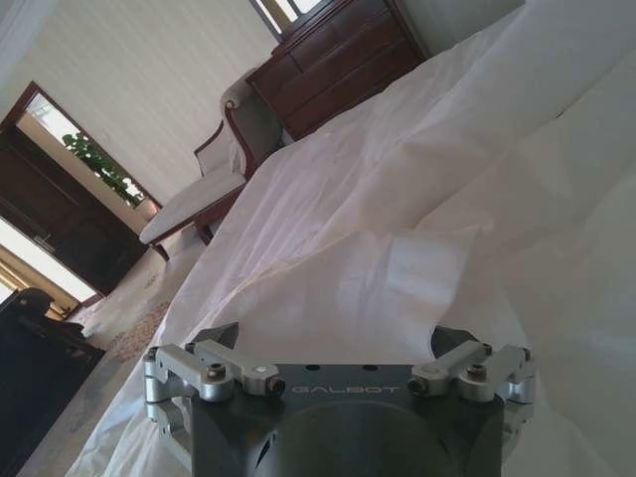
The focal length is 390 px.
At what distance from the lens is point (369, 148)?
96.3cm

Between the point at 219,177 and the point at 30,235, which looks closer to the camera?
the point at 219,177

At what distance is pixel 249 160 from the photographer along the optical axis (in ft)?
9.528

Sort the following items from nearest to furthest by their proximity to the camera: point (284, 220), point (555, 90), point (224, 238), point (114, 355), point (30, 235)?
point (555, 90) → point (284, 220) → point (224, 238) → point (114, 355) → point (30, 235)

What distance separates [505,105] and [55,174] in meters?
4.916

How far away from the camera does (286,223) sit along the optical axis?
938 millimetres

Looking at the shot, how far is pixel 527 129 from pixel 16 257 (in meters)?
4.829

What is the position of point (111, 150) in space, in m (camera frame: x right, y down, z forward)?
(-2.051, -0.922, 3.923)

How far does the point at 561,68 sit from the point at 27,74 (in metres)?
4.520

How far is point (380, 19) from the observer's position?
237.1 centimetres

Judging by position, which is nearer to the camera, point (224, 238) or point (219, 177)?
point (224, 238)

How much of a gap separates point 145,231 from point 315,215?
324.6 centimetres

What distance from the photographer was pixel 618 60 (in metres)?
0.332

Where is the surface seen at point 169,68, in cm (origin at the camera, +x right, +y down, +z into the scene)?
(-122.8, -147.1, 328.1)

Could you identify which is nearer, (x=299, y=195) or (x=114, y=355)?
(x=299, y=195)

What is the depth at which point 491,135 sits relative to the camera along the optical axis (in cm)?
34.4

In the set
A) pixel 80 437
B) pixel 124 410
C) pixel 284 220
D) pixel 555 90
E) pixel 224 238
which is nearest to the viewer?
pixel 555 90

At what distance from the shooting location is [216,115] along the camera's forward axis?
3468mm

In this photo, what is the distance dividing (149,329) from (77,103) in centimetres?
238.9

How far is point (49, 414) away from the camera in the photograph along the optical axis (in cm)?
260.1

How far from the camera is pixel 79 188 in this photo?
14.304 ft

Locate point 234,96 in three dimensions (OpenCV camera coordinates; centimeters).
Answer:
(-54.9, -99.0, 265.8)

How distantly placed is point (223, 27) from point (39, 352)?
107.78 inches
